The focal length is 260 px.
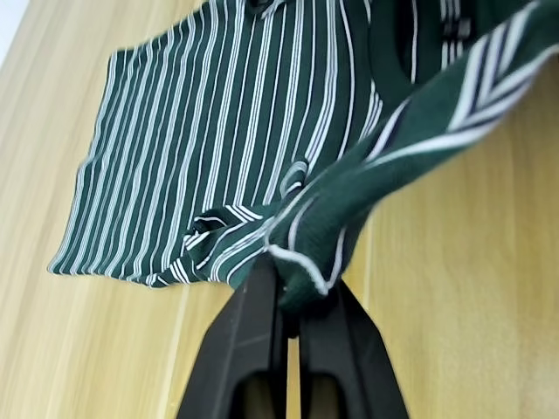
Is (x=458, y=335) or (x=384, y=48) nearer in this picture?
(x=458, y=335)

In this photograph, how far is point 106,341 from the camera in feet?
0.809

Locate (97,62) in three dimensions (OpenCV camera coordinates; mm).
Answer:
(-281, -249, 398)

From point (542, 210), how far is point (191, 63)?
1.088 feet

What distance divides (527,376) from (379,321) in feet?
0.216

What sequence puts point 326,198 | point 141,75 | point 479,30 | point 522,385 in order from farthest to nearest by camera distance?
point 141,75
point 479,30
point 522,385
point 326,198

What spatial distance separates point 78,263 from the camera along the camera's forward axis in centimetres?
29.4

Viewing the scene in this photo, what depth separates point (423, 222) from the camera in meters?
0.152

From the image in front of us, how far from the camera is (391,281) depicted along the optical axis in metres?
0.151

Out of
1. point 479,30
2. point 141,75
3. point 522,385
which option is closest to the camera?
point 522,385

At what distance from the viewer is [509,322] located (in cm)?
12.4

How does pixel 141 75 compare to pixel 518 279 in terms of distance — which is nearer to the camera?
pixel 518 279

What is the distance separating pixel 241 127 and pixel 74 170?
0.864ft

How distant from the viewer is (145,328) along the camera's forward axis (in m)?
0.229

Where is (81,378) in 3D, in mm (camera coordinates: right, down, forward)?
(-192, 144, 249)

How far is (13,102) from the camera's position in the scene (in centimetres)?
52.4

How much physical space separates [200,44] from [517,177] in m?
0.318

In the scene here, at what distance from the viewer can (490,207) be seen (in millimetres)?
139

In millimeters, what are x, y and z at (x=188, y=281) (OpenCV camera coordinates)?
(-79, 45, 218)

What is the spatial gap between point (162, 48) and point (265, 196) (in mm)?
271

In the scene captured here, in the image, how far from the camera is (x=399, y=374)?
13.8cm

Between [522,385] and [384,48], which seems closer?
[522,385]

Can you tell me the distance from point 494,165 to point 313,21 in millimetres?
183
